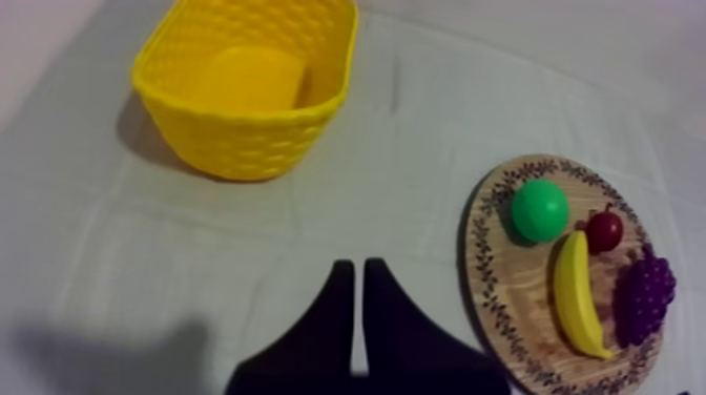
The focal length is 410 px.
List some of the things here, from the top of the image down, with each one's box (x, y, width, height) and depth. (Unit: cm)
1. yellow plastic basket: [132, 0, 226, 181]; 32.3 cm
2. round wooden board: [464, 155, 198, 240]; 40.0 cm
3. green ball: [512, 180, 57, 63]; 38.9 cm
4. red cherry: [585, 204, 38, 50]; 41.7 cm
5. yellow banana: [554, 231, 58, 128]; 36.4 cm
6. purple grape bunch: [616, 245, 61, 101]; 38.2 cm

